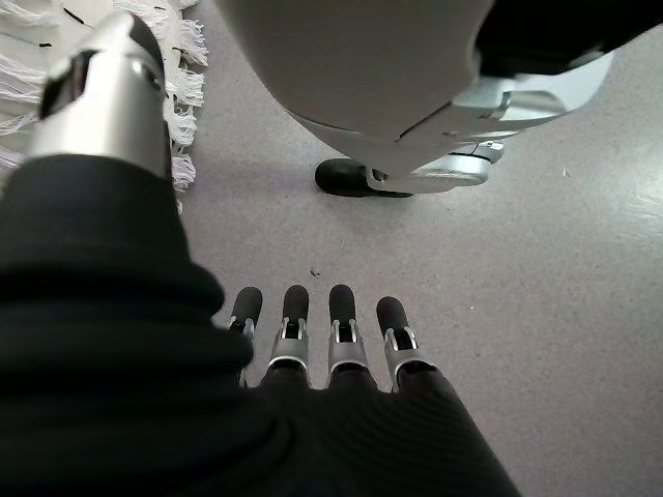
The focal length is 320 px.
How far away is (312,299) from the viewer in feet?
2.191

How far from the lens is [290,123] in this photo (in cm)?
64.3

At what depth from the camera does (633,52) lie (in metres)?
0.581

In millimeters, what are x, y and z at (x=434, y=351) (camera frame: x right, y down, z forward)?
(252, 244, 661)

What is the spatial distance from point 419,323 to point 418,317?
0.042ft

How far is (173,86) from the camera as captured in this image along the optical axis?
55.2 cm

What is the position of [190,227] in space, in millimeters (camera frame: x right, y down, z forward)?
(-244, -6, 671)

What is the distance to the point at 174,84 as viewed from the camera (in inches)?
21.73

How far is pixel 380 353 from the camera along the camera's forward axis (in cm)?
67.2

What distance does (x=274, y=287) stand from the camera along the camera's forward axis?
2.204ft

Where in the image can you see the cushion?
(32, 42)

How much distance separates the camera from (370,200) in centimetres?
64.7
